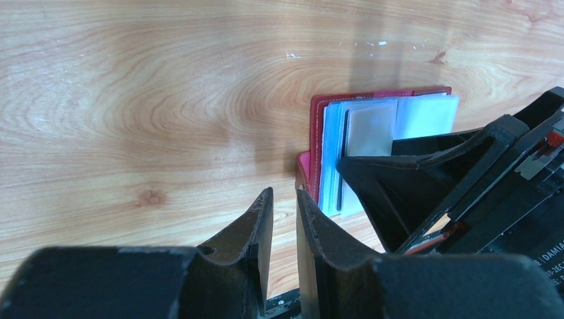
nearest to cam (point x=495, y=220|point x=328, y=66)	point x=495, y=220
point x=127, y=238 → point x=38, y=72 length (cm)	9.7
distance camera to point x=38, y=72 (cm)	12.7
point x=495, y=220 → point x=67, y=42 length (cm)	21.6
range offset point x=127, y=238 behind point x=111, y=28 (cm)	3.5
point x=67, y=42 depth value (cm)	12.9
depth at point x=310, y=201 (cm)	12.4
point-to-point distance point x=310, y=201–point x=111, y=28 (cm)	12.4
